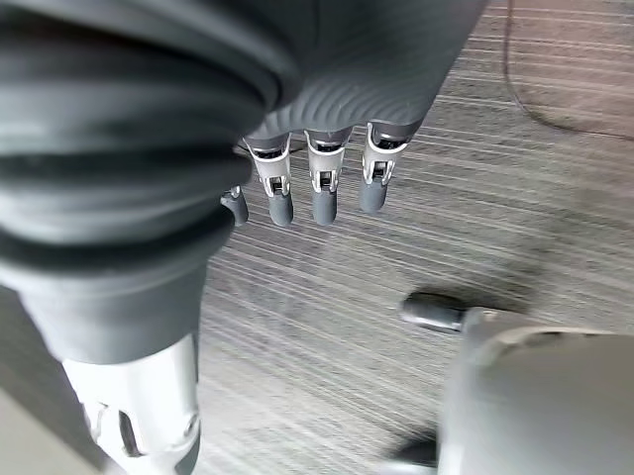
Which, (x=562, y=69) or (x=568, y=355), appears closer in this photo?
(x=568, y=355)

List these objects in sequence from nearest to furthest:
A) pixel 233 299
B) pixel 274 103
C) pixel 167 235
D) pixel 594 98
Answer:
pixel 167 235 < pixel 274 103 < pixel 594 98 < pixel 233 299

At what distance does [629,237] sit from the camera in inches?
19.76

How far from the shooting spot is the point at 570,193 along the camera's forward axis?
0.521 meters

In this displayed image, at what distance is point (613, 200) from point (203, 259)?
692 millimetres

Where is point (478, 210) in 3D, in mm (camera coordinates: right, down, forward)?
(320, -80, 566)

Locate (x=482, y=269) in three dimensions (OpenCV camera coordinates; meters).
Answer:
(0.332, 0.027, 0.574)

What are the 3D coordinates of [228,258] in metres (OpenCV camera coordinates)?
(-0.179, 0.010, 0.765)

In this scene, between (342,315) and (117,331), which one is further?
(342,315)

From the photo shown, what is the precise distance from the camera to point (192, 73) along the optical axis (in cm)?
4.8

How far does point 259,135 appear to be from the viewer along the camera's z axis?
112 mm

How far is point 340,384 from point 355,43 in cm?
71.4

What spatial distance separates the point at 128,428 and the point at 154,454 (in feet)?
0.033

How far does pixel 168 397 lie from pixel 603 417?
0.199 meters

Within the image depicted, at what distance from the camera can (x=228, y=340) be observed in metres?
0.792

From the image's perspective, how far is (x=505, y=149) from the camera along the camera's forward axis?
54.4 cm

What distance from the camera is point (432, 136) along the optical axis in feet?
1.892

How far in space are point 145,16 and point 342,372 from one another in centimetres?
72.4

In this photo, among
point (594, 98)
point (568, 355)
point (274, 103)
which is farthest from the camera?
point (594, 98)

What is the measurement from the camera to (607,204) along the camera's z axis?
507 millimetres

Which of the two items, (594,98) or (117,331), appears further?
(594,98)

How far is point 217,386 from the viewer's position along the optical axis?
819 mm

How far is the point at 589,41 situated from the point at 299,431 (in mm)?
933
